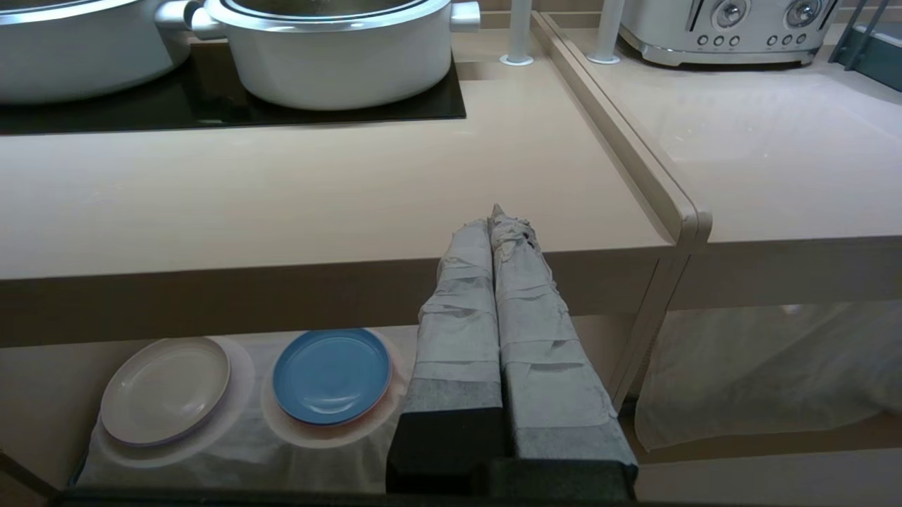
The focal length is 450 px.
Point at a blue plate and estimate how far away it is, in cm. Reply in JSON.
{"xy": [333, 365], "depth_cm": 78.9}
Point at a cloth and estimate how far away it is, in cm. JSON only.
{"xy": [249, 451], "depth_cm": 69.4}
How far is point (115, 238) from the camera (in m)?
0.415
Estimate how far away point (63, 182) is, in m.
0.486
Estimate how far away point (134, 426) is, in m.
0.704
